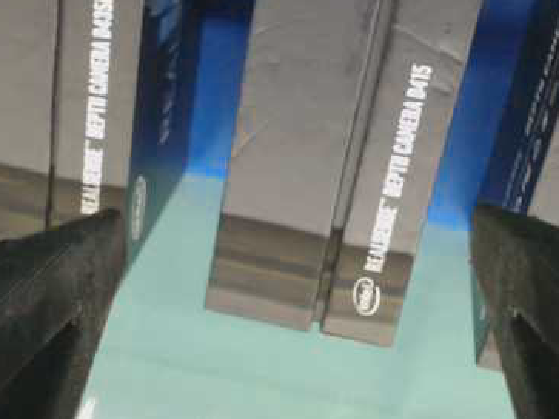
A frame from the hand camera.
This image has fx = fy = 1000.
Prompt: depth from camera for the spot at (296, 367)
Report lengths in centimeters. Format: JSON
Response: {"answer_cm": 32.3}

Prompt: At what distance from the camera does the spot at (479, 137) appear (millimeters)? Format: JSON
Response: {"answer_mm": 349}

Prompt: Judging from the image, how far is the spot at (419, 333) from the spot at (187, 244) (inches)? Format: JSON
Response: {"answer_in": 3.6}

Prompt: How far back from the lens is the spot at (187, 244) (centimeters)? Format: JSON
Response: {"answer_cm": 36.9}

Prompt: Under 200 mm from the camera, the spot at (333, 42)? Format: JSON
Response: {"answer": false}

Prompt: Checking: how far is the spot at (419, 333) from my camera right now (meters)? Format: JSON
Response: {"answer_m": 0.341}

